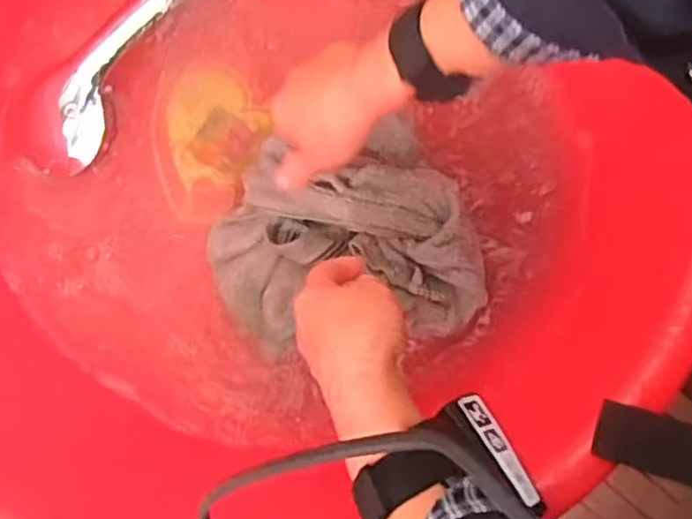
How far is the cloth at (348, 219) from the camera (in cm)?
54.9
